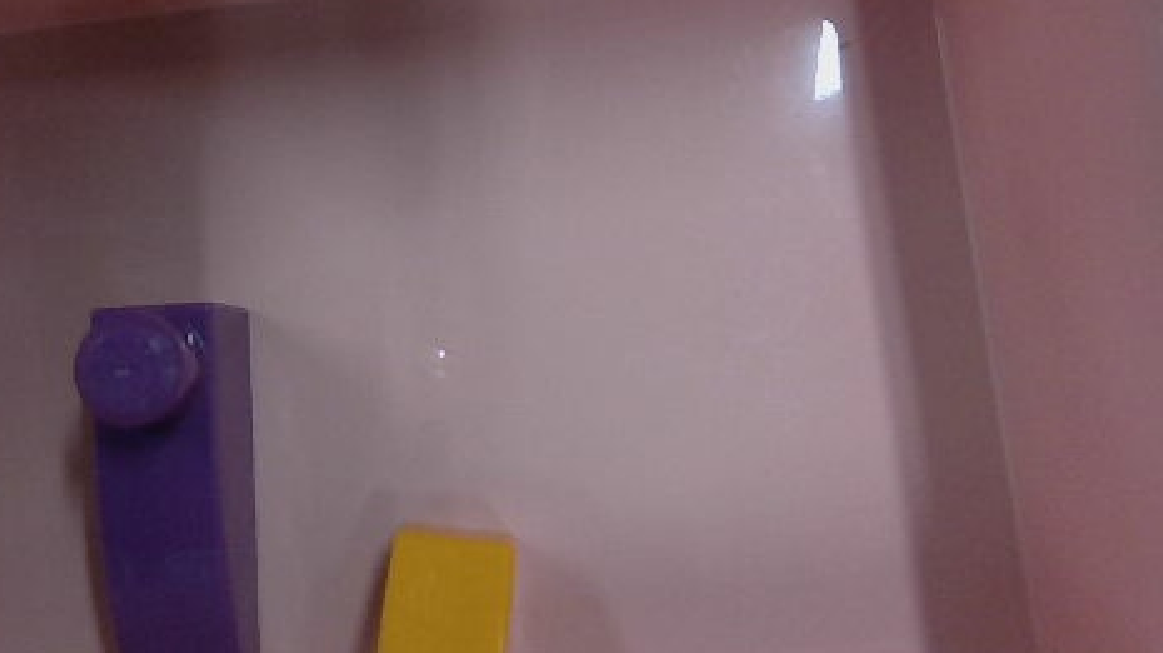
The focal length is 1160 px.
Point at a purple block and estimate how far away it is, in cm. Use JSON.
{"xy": [158, 371], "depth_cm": 26.8}
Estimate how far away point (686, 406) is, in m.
0.314
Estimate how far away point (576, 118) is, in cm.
32.5
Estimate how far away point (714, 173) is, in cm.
32.1
